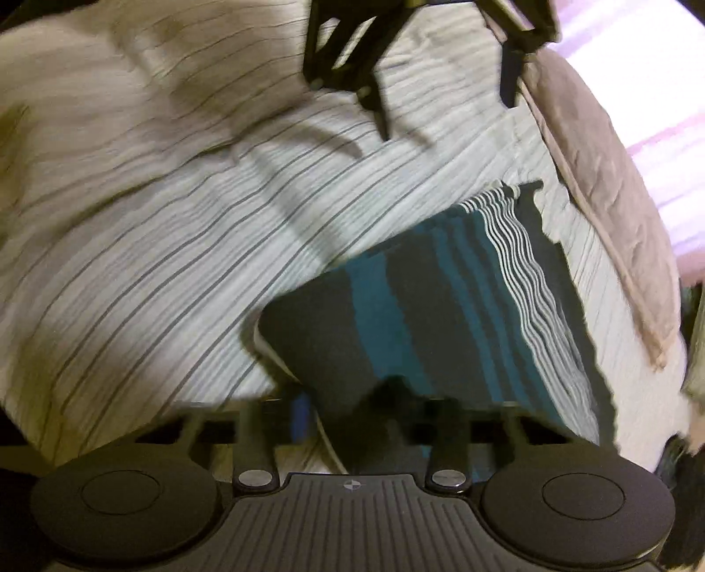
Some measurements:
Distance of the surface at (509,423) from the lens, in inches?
The camera is 3.0 inches from the surface at (509,423).

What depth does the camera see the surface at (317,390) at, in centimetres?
Around 14.0 centimetres.

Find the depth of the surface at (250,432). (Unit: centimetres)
The depth is 7.5 centimetres.

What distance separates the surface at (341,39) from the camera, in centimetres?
Close to 11.2 centimetres.

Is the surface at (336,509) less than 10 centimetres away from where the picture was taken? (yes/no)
yes

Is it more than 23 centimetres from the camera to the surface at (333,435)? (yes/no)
no

